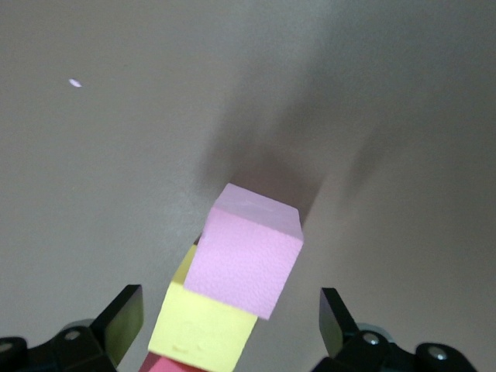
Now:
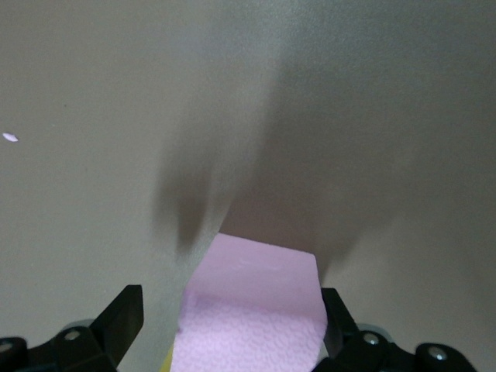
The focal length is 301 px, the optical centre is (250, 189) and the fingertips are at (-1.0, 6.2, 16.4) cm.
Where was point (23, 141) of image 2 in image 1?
[85, 88]
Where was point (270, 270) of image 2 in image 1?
[267, 210]
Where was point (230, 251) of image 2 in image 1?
[239, 194]
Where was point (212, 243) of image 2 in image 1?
[225, 188]
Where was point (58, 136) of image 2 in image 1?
[115, 89]
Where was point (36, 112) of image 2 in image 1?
[100, 67]
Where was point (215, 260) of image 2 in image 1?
[229, 197]
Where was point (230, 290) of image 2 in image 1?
[241, 213]
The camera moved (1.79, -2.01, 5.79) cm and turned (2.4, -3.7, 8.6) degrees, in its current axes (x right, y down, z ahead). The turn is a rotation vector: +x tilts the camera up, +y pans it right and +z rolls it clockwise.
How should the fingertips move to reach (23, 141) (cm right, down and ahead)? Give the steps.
Same point in image 1: (85, 88)
Lens distortion: small
Without the rotation = (85, 88) rotated by (-2.4, 3.7, -8.6) degrees = (99, 128)
Disparity in x = 99 - 23 = 76 px
Pixels from centre = 99 - 250 = -151 px
Depth = (focal length × move right - pixels from centre × move ahead) / disparity = (301 × 1.79 - (-151) × 5.79) / 76 = (538.79 - (-874.29)) / 76 = 1413.08 / 76 = 18.6 cm
Right of the camera ≈ -14.2 cm
Down from the camera ≈ -3.0 cm
Offset = (right, down, depth) - fingertips = (-14.2, -3.0, 18.6) - (-1.0, 6.2, 16.4) = (-13.2, -9.2, 2.2) cm
Between the fingers? no
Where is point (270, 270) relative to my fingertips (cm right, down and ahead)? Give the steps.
Same point in image 1: (267, 210)
Lens distortion: small
Without the rotation = (267, 210) rotated by (-2.4, 3.7, -8.6) degrees = (291, 219)
Disparity in y = 219 - 270 = -51 px
Pixels from centre = 219 - 189 = 30 px
Depth = (focal length × move down - pixels from centre × move ahead) / disparity = (301 × (-2.01) - 30 × 5.79) / (-51) = (-605.01 - 173.7) / (-51) = -778.71 / (-51) = 15.3 cm
Right of the camera = (x - centre x) × depth / focal length = (270 - 250) × 15.3 / 301 = 1.0 cm
Down from the camera = (y - centre y) × depth / focal length = (270 - 189) × 15.3 / 301 = 4.1 cm
Offset = (right, down, depth) - fingertips = (1.0, 4.1, 15.3) - (-1.0, 6.2, 16.4) = (2.0, -2.1, -1.1) cm
Between the fingers? no
